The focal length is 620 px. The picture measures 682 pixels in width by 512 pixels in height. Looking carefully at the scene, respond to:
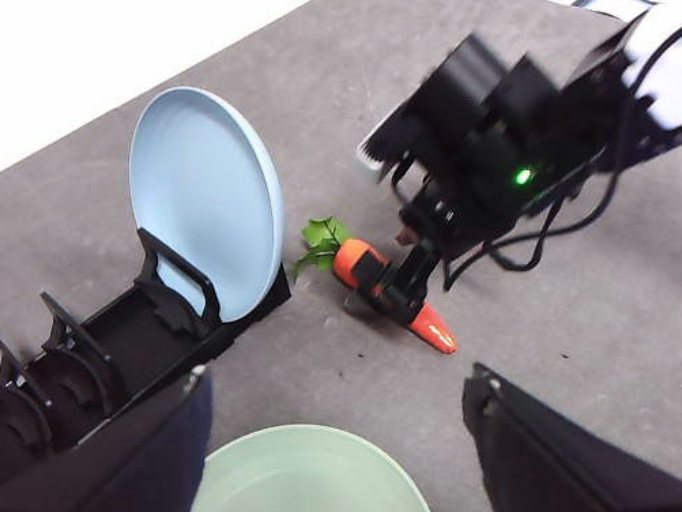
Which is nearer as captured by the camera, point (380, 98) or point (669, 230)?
point (669, 230)

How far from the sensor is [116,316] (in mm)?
574

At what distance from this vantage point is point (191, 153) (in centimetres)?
54.3

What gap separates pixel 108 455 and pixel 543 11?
0.939 metres

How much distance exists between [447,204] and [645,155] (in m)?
0.129

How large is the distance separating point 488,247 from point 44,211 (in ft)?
1.658

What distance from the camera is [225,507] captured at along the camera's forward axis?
1.445 ft

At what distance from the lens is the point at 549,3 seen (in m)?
0.902

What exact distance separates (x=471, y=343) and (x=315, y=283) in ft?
0.518

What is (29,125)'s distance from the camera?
0.773 metres

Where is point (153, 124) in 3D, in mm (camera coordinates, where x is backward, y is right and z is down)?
(-542, -164, -115)

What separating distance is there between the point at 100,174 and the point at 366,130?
12.80 inches

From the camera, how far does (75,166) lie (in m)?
0.764

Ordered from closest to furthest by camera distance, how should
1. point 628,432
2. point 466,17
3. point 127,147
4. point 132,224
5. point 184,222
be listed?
point 628,432, point 184,222, point 132,224, point 127,147, point 466,17

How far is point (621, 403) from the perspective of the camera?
472 millimetres

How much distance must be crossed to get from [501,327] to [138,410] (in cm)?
46.1

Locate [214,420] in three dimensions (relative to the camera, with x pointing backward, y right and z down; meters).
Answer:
(-0.499, -0.102, 0.133)

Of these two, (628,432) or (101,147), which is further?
(101,147)

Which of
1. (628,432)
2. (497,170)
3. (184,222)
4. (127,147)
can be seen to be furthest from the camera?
(127,147)

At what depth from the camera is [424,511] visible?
399 mm

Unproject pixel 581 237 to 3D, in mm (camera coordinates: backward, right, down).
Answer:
(-593, 230, -18)

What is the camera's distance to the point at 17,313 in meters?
0.604

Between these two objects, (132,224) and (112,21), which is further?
(112,21)
